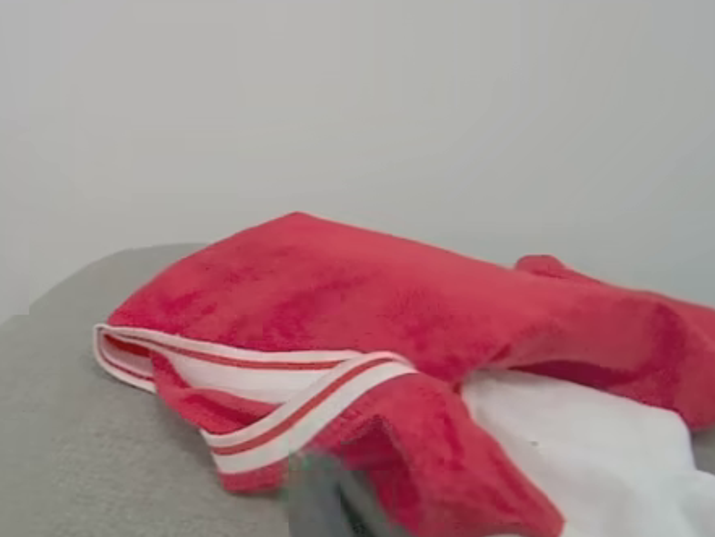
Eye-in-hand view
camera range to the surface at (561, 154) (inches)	27
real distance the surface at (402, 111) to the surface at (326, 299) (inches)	15
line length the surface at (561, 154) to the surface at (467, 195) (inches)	3
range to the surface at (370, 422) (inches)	11
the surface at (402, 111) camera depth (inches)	27
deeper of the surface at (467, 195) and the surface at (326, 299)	surface at (467, 195)
